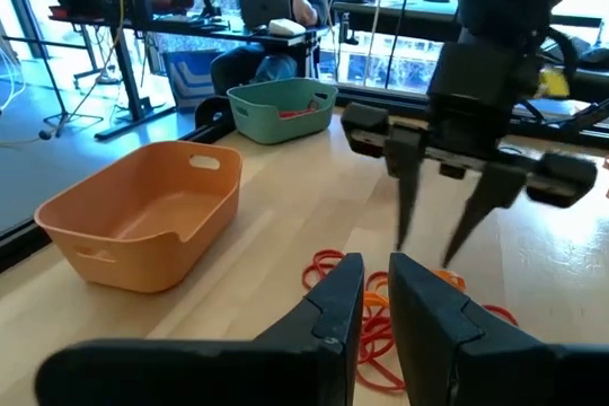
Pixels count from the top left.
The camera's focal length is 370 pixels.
[request] how far r the fingers from the orange plastic tub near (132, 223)
[A] 18.5 centimetres
[B] 11.3 centimetres
[C] 30.0 centimetres
[D] 48.8 centimetres
[reply] [C]
